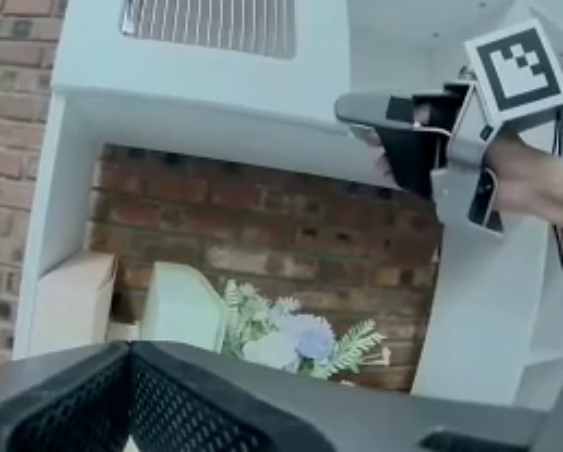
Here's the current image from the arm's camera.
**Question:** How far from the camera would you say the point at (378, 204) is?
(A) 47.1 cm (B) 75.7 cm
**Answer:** B

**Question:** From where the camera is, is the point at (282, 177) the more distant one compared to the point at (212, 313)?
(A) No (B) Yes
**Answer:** B

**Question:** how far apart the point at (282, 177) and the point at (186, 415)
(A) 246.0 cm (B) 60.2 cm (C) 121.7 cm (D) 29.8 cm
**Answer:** B

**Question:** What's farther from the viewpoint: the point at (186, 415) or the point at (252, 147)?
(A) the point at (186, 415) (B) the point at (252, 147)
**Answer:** B

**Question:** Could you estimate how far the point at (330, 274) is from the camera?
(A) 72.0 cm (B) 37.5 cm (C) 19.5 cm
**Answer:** A

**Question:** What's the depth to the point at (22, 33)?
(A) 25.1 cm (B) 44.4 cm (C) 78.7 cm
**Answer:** B

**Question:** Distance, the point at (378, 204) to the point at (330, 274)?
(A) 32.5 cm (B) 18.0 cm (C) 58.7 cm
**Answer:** B

